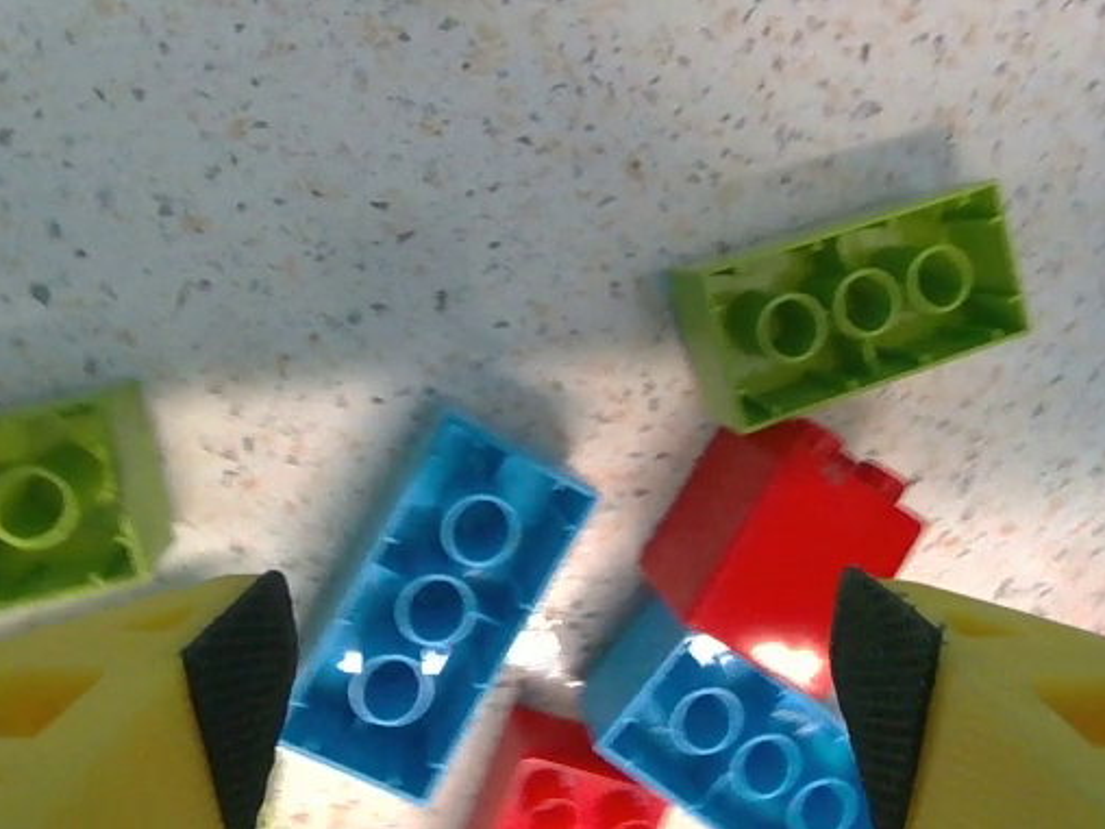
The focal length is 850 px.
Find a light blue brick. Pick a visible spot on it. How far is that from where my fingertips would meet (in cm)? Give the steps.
Where the fingertips would meet: at (563, 621), depth ≈ 9.3 cm
Light blue brick: at (431, 605), depth ≈ 15.3 cm
Ahead = object depth - fingertip depth = 15.3 - 9.3 = 6.0 cm
Right of the fingertips ≈ -2.3 cm
Down from the fingertips ≈ 1.9 cm
Straight-line distance = √(ahead² + right² + down²) = √(6.0² + (-2.3)² + 1.9²) = 6.7 cm
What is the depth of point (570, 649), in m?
0.176
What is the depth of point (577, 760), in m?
0.161
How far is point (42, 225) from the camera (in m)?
0.153
